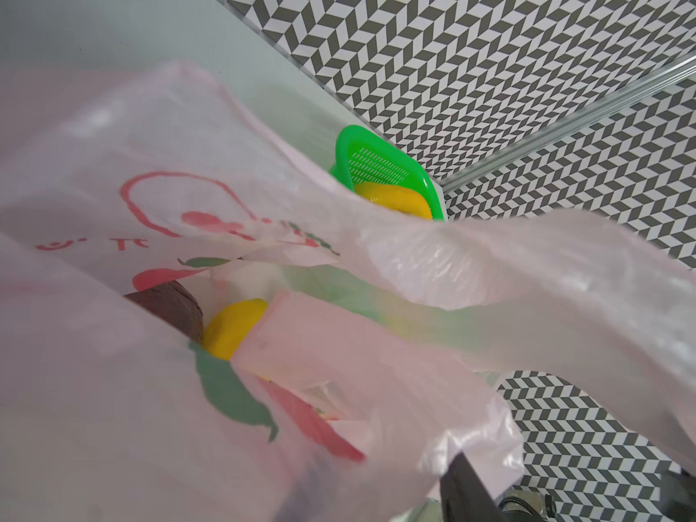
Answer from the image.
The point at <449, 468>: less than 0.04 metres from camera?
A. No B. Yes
A
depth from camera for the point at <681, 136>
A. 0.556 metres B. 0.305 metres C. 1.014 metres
A
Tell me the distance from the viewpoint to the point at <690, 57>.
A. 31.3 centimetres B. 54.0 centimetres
B
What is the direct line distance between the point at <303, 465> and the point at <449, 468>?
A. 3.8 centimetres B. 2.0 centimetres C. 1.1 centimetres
A
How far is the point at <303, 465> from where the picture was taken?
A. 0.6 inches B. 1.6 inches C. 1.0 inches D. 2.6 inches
D
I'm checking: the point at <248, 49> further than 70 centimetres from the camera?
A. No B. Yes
A
